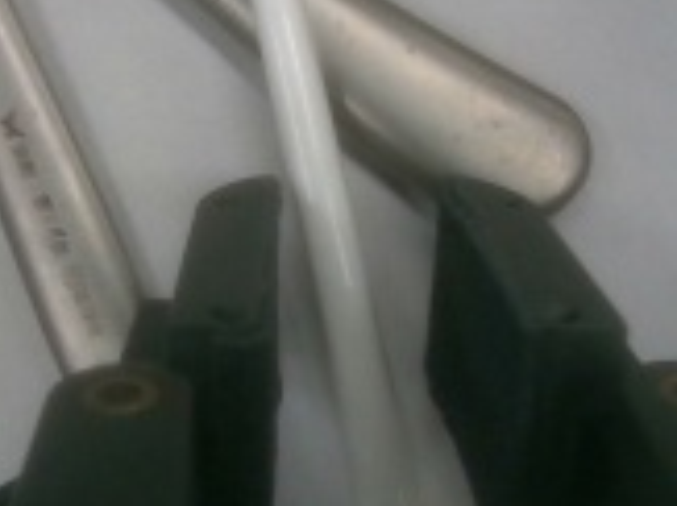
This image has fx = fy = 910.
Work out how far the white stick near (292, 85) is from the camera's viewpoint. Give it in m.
~0.109 m.
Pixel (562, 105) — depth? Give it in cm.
~11.0 cm.
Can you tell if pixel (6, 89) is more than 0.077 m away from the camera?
Yep.
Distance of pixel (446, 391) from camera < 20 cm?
Yep.
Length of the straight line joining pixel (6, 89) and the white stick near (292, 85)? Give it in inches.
~1.4 in.
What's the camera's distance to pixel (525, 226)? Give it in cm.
~8.4 cm.
